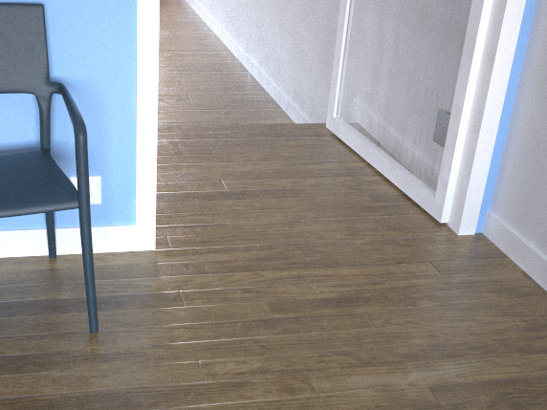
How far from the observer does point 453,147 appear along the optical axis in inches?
101

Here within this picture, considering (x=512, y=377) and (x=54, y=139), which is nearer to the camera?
(x=512, y=377)

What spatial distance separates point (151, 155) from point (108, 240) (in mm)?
269

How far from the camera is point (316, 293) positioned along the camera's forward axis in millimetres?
2198

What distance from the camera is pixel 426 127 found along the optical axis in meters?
2.73

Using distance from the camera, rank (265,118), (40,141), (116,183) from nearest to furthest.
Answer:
(40,141)
(116,183)
(265,118)

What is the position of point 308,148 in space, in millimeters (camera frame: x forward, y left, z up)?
(3223, -129, 209)

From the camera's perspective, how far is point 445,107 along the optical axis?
263cm

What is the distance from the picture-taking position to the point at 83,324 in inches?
77.4

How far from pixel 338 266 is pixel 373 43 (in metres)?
1.02

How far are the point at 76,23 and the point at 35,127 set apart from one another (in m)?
0.28

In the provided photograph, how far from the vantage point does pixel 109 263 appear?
7.41 feet

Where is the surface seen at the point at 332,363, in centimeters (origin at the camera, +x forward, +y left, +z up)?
(190, -13, -36)

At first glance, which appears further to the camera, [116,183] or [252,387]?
[116,183]

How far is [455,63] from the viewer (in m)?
2.56

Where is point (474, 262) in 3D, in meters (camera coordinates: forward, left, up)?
(2.45, -0.57, -0.17)

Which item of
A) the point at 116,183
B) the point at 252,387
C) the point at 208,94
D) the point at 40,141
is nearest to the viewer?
the point at 252,387

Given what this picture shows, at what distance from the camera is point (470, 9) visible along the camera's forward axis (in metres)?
2.48

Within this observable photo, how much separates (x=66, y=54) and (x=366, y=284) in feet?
3.18

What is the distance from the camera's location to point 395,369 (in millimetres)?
1907

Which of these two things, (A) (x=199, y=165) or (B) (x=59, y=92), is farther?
(A) (x=199, y=165)

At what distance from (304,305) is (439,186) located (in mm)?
738

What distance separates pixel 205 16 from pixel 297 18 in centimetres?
228
